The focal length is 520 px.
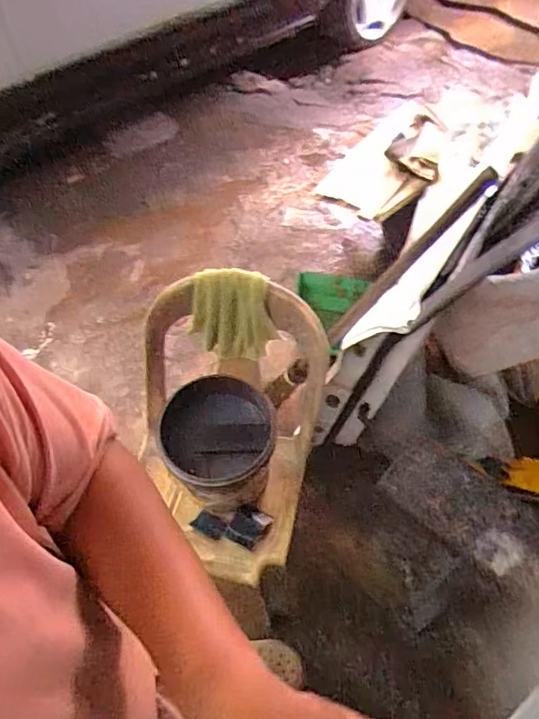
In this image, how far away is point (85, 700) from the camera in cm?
34.9

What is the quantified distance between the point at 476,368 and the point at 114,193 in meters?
1.964

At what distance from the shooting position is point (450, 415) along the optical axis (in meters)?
1.495

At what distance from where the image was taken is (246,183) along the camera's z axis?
8.094ft

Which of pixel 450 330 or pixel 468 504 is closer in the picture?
pixel 468 504

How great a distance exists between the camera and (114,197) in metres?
2.628

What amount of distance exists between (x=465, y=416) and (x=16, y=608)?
54.24 inches

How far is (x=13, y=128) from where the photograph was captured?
230.9 centimetres

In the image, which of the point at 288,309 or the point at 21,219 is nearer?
the point at 288,309

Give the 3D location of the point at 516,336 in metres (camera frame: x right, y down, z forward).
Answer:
(0.690, -0.066, 1.459)

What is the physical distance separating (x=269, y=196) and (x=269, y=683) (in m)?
2.219

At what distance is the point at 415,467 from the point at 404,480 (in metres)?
0.044

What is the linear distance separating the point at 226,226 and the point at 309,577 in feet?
5.003

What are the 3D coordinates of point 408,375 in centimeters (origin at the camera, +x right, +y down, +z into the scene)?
(43.9, 5.1, 165.0)

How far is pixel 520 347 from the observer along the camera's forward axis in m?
1.467

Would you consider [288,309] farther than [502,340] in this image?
No

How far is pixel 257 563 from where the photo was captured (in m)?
1.061

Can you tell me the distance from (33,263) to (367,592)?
1.684 meters

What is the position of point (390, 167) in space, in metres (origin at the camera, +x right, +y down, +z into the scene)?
(0.428, -0.678, 1.844)

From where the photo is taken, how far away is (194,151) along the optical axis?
2.674 m

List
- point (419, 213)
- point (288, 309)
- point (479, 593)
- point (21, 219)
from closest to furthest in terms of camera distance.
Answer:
1. point (288, 309)
2. point (479, 593)
3. point (419, 213)
4. point (21, 219)

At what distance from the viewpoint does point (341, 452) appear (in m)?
1.534

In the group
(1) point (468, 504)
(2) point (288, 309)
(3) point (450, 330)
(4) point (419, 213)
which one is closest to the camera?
(2) point (288, 309)
